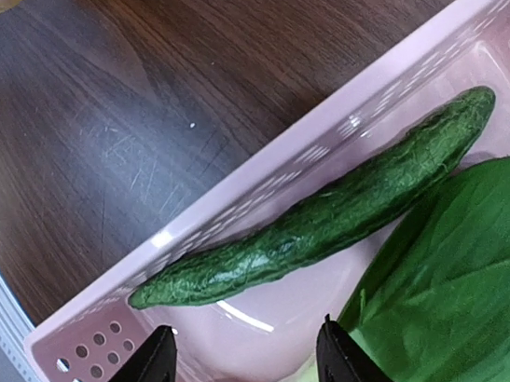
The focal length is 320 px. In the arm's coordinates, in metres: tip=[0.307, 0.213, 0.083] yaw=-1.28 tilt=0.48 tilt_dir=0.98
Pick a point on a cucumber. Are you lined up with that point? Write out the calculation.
Cucumber: pixel (378, 191)
Spot straight below the gripper: (278, 284)
Offset right in the image: about 0.042 m
Offset up in the image: about 0.045 m
Image right, in the arm's axes = (cos(yaw), sin(yaw)) = (cos(-1.28), sin(-1.28)) = (0.287, -0.958)
Image up, in the arm's axes = (-sin(yaw), cos(yaw)) = (0.958, 0.287)
Move = offset right * image right + offset up * image up = 0.042 * (0.287, -0.958) + 0.045 * (0.958, 0.287) = (0.055, -0.027) m
Goal = tip + move = (0.307, 0.213) + (0.055, -0.027) = (0.362, 0.186) m
Length of the move = sqrt(0.055^2 + (-0.027)^2) = 0.061 m
Lined up (within 0.02 m)? 0.061 >= 0.02, so no
